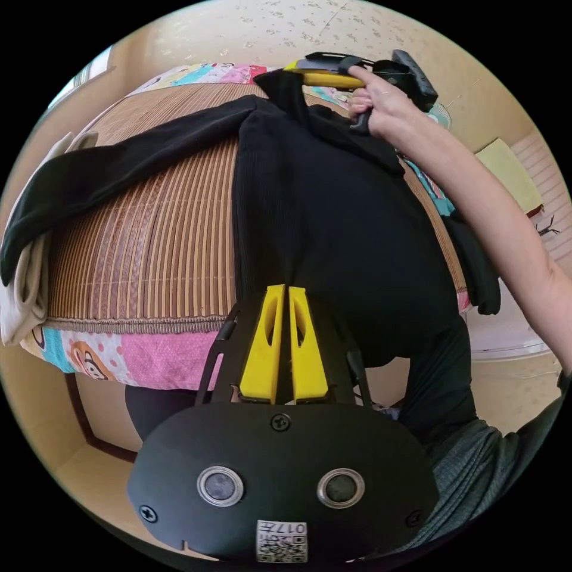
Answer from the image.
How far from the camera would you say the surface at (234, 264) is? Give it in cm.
20.1

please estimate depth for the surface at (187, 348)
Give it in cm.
16.8

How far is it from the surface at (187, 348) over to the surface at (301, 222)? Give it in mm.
227

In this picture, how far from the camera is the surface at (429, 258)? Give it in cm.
35.7

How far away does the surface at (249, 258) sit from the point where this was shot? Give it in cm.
19.4

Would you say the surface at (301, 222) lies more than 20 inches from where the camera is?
No

